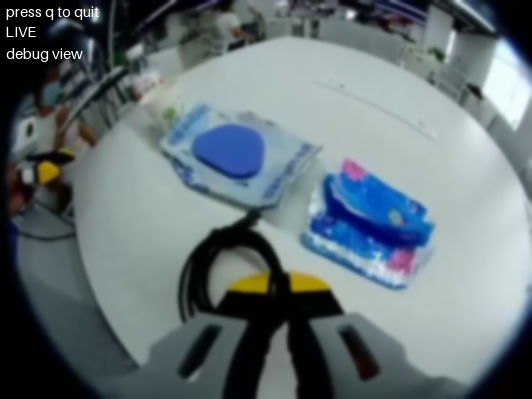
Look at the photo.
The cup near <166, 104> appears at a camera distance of 0.196m.
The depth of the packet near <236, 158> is 0.195m.
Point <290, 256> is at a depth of 0.152m.
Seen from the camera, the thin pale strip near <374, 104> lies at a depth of 0.276m.
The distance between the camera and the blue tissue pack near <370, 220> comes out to 0.137m.
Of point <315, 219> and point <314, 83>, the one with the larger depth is point <314, 83>.
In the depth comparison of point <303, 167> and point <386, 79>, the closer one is point <303, 167>.
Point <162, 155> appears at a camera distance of 0.229m.
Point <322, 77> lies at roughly 0.336m from the camera.
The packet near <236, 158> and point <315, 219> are 0.110m apart.
